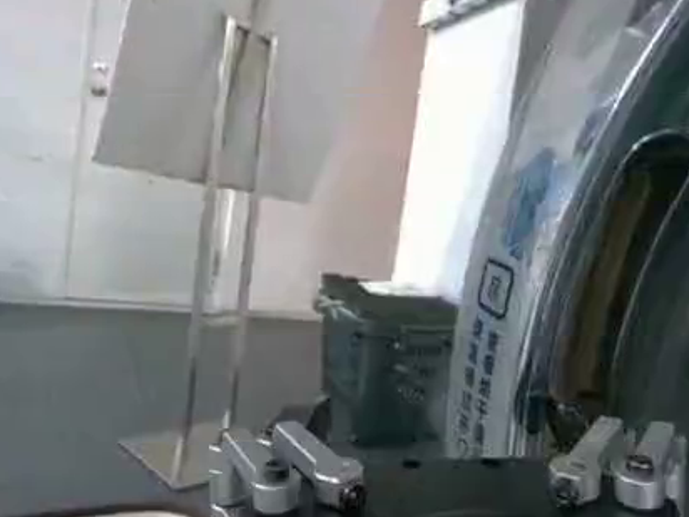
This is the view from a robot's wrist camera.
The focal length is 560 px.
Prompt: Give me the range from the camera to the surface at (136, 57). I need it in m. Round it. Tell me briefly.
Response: Depth: 1.2 m.

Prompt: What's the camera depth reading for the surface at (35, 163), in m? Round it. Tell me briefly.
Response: Looks like 2.9 m.

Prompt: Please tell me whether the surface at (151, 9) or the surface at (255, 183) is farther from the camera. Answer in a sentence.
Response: That would be the surface at (255, 183).

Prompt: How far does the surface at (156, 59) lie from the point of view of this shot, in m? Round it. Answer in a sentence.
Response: It's roughly 1.2 m from the lens.

